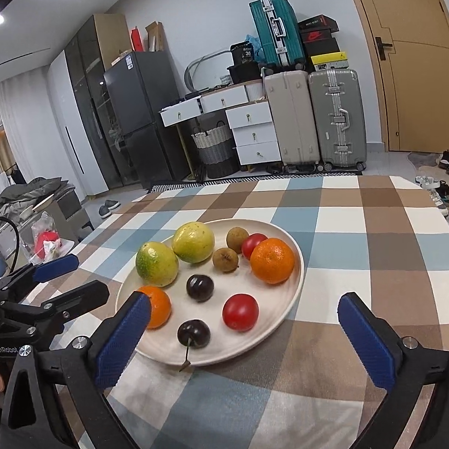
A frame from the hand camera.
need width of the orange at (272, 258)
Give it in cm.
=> Close to 4.0 centimetres.
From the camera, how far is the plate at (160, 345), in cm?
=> 17.7 centimetres, roughly.
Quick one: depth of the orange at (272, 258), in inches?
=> The orange at (272, 258) sits about 7.8 inches away.
